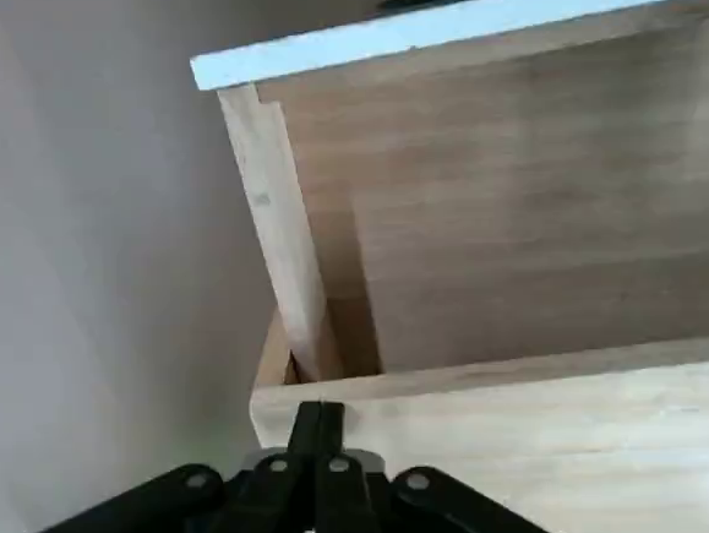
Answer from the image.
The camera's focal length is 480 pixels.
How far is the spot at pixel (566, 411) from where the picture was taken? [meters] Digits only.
0.159
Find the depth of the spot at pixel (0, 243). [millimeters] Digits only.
361
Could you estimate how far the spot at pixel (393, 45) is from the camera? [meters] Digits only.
0.119
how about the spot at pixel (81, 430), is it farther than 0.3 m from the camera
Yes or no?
yes
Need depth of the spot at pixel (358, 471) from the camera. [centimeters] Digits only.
10.6
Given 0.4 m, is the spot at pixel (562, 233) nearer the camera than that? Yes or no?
yes
